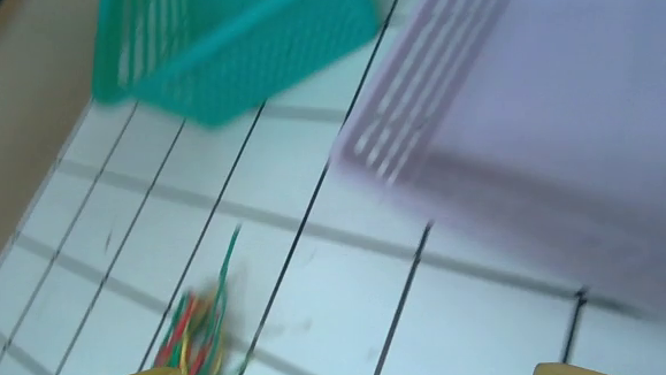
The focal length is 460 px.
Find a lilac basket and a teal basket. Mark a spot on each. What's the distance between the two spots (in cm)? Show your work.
Lilac basket: at (412, 128), depth ~ 30.5 cm
Teal basket: at (257, 16), depth ~ 31.0 cm
Offset in the image plane ~ 13.1 cm
Depth offset = 31.0 - 30.5 = 0.5 cm
Distance = sqrt(offset in the image plane**2 + depth offset**2) = sqrt(13.1**2 + 0.5**2) = 13.1 cm
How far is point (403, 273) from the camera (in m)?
0.302
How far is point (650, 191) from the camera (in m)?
0.252
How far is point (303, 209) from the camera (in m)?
0.361
